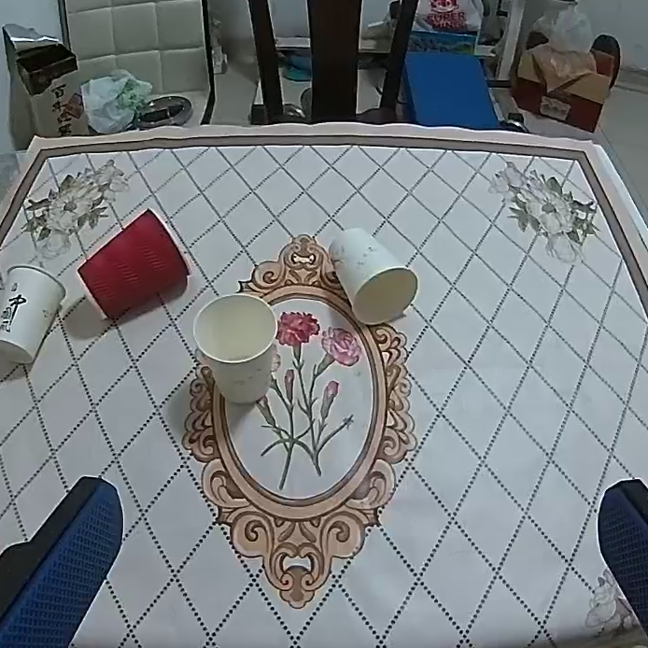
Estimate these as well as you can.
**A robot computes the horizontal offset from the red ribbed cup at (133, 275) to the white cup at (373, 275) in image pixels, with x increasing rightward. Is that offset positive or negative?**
positive

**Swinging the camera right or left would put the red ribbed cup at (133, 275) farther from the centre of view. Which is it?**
right

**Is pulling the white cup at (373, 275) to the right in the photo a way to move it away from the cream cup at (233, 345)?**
yes

